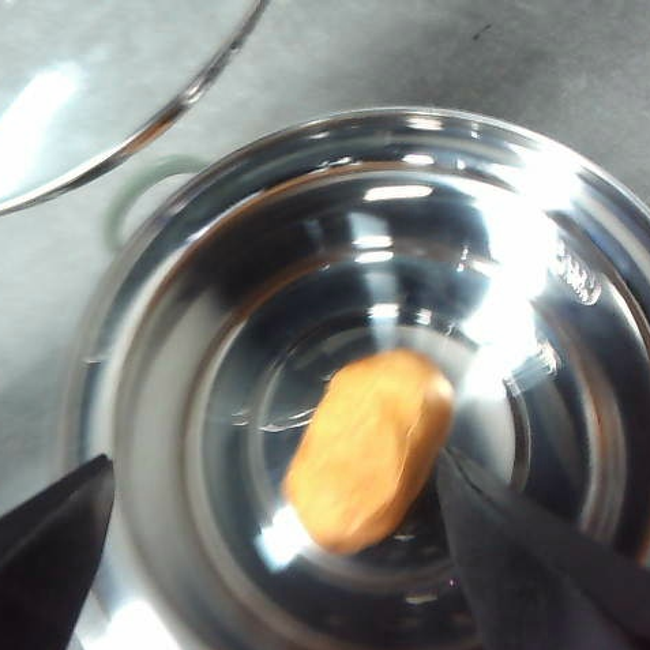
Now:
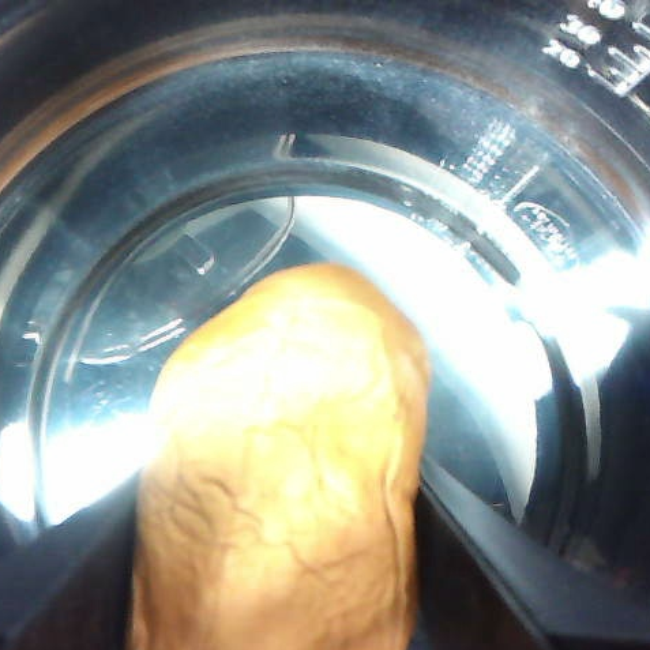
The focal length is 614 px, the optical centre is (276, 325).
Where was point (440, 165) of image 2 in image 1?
[455, 308]
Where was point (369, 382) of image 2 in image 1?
[398, 379]
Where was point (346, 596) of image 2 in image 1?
[383, 446]
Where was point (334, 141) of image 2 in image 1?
[403, 296]
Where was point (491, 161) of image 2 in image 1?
[478, 306]
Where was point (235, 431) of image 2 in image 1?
[347, 391]
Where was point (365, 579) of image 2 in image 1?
[391, 442]
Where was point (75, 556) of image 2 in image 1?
on the gripper
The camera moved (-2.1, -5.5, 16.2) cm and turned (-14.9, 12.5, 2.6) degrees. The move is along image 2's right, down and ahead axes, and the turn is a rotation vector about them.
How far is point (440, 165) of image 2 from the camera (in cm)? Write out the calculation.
Same point in image 1: (455, 308)
Lens distortion: small
With the camera's turn undone = (455, 308) rotated by (14.9, -12.5, -2.6) degrees = (316, 141)
Shift in x = 316 - 440 = -124 px
Pixels from centre = 316 - 276 = 40 px
Depth = (focal length · move right - pixels from centre · move ahead) / shift = (614 · (-2.1) - 40 · 16.2) / (-124) = (-1289.4 - 648) / (-124) = -1937.4 / (-124) = 15.6 cm
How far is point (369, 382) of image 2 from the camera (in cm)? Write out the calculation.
Same point in image 1: (398, 379)
Lens distortion: small
With the camera's turn undone = (398, 379) rotated by (14.9, -12.5, -2.6) degrees = (261, 216)
Shift in y = 216 - 382 = -166 px
Pixels from centre = 216 - 325 = -109 px
Depth = (focal length · move down - pixels from centre · move ahead) / shift = (614 · (-5.5) - (-109) · 16.2) / (-166) = (-3377 - (-1765.8)) / (-166) = -1611.2 / (-166) = 9.7 cm
